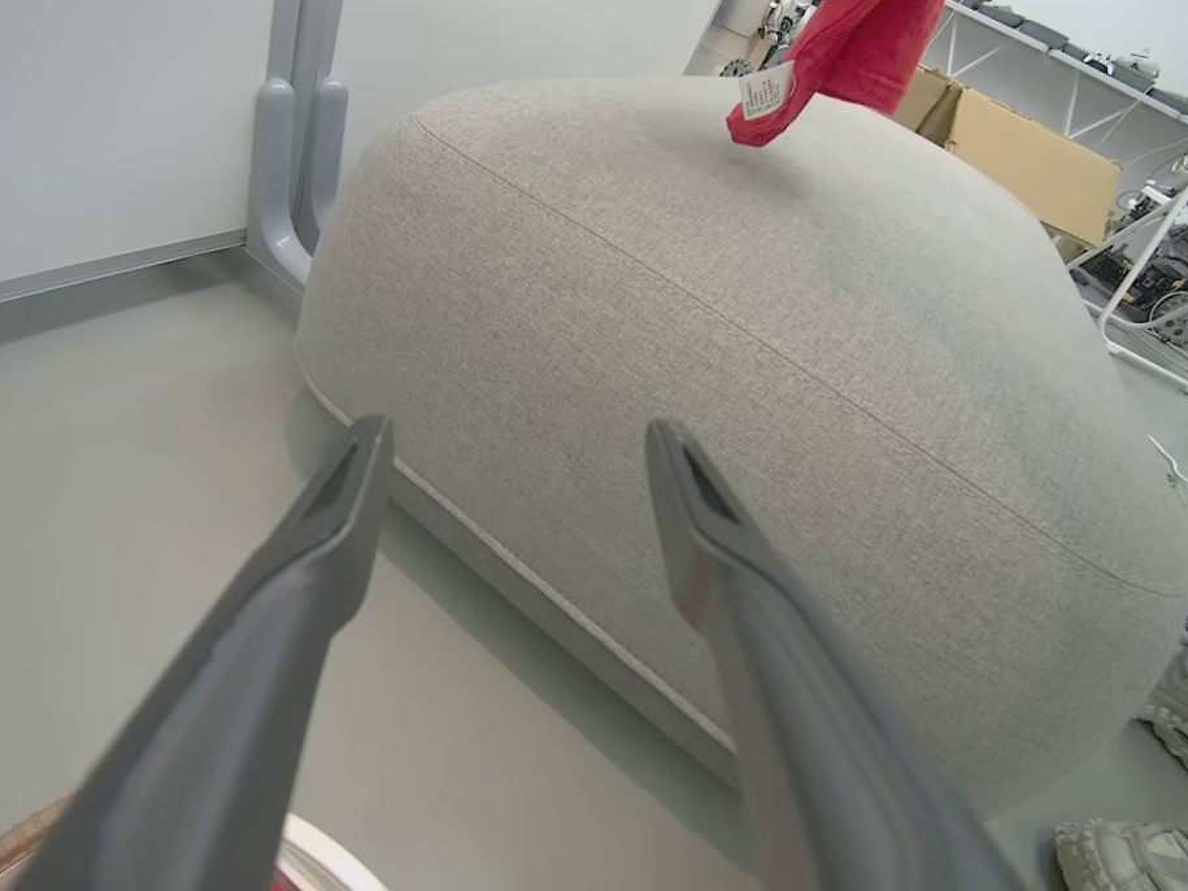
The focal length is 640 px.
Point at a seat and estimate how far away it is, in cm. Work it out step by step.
Location: (773, 347)
Edge pixels: (418, 109), (1133, 714)
Span in the image = sqrt((1133 - 418)^2 + (714 - 109)^2) = 937 px
Real span: about 51.6 cm
Depth = focal length * real span / span in the image = 640 * 51.6 / 937 = 35.2 cm
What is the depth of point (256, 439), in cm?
58.3
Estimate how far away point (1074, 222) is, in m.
1.509
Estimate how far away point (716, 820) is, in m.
0.472
